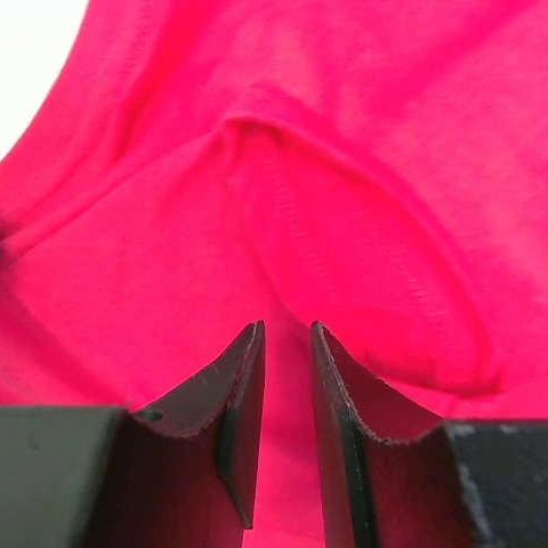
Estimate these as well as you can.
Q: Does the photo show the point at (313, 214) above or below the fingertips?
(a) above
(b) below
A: a
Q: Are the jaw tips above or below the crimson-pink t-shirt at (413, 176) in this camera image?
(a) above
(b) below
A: b
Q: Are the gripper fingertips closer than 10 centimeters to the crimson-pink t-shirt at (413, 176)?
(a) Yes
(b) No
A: a
